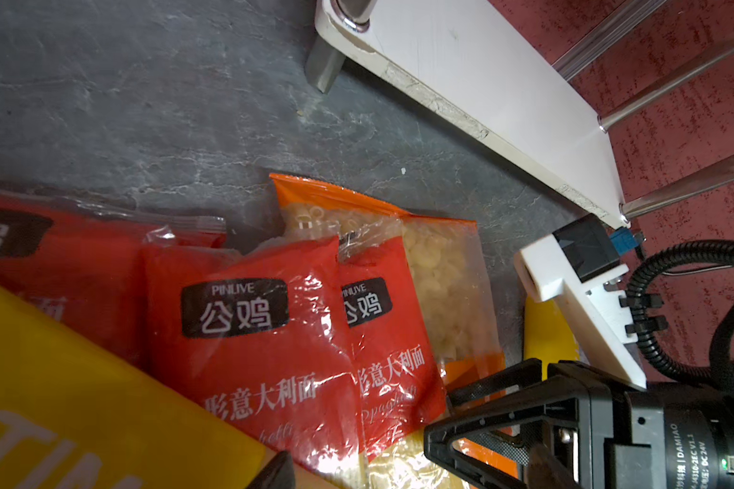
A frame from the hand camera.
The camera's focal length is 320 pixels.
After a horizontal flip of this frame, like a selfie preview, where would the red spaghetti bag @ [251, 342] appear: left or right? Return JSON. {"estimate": "right"}
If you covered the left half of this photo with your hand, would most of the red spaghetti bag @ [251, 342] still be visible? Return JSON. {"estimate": "no"}
